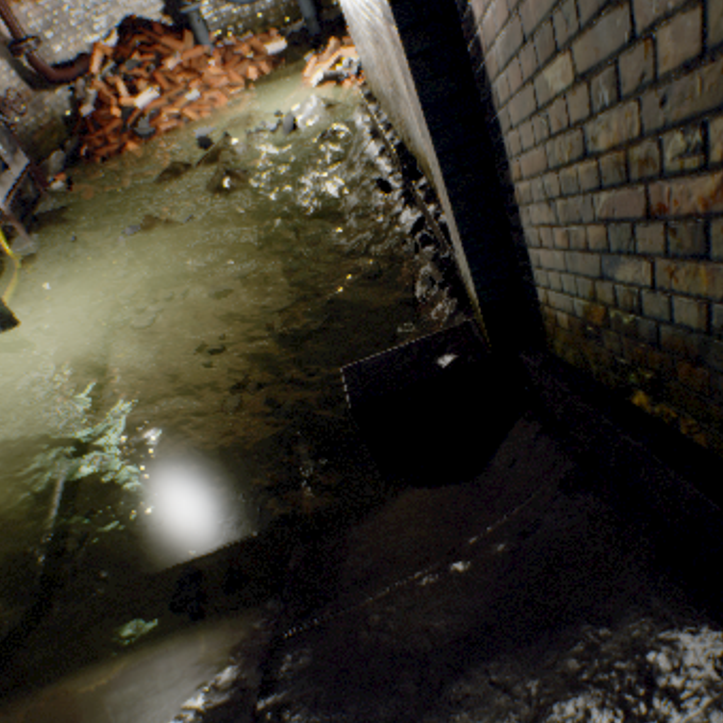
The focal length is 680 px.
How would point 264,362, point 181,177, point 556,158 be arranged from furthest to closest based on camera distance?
point 181,177 > point 264,362 > point 556,158

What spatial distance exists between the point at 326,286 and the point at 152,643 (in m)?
3.21

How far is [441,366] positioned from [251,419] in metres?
2.08

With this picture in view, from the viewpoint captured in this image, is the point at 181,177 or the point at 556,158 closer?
the point at 556,158

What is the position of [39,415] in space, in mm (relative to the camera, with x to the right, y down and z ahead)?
(-2520, 437, 5629)

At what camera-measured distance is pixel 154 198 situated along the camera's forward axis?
317 inches

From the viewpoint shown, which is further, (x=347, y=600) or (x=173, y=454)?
(x=173, y=454)

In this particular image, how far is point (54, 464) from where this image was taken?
507cm

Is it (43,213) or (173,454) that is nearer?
(173,454)

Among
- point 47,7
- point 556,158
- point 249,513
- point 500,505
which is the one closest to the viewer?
point 556,158

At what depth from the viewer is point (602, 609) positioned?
1.62m

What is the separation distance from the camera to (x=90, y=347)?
6.27 metres

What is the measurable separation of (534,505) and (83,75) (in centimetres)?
976

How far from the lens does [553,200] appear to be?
206 cm

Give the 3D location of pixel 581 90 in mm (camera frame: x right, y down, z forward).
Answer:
(506, -617, 1529)

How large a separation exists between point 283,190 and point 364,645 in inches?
212

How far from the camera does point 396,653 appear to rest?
213 cm

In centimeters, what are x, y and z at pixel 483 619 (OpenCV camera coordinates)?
(37, 78, 200)

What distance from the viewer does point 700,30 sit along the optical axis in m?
0.99

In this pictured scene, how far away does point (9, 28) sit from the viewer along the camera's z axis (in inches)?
350

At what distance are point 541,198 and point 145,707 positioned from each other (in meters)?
2.42

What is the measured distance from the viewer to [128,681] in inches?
117

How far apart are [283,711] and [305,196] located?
550 cm
